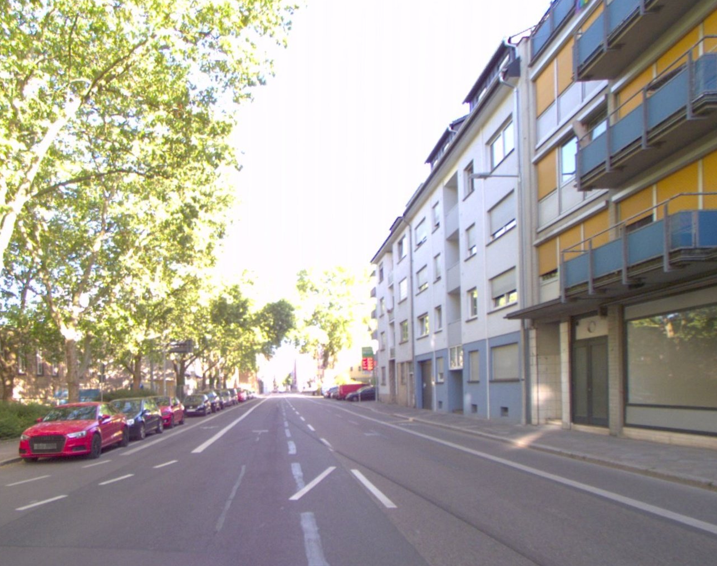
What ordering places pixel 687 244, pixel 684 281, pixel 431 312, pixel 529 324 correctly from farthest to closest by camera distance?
pixel 431 312
pixel 529 324
pixel 684 281
pixel 687 244

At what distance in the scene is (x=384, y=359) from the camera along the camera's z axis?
1671 inches

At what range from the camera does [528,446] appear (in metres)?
13.6

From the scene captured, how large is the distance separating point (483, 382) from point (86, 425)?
16.3 meters

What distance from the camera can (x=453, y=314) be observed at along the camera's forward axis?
27.5m

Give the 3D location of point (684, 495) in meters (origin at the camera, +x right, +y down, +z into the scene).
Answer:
(4.93, 3.32, 8.24)

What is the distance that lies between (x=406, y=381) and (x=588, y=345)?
20.9 meters

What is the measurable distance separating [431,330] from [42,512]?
25.3 meters

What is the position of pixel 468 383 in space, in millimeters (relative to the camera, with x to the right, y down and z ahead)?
(4865, 4740, 24024)

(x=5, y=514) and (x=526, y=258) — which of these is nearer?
(x=5, y=514)

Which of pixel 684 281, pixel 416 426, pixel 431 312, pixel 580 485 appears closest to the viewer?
pixel 580 485

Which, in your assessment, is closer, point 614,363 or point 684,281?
point 684,281

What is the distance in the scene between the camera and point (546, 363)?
708 inches

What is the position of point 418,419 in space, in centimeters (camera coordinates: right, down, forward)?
(271, 645, 2371)

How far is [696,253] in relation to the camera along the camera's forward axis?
10.5 m

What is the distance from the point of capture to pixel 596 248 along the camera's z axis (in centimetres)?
1562

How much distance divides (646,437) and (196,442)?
1219 centimetres

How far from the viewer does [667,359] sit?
14171 millimetres

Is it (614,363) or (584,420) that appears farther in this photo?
(584,420)

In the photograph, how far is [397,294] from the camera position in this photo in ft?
127

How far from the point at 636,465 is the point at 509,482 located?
123 inches

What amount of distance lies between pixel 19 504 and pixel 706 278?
44.6 ft

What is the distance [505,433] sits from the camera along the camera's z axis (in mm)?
16406
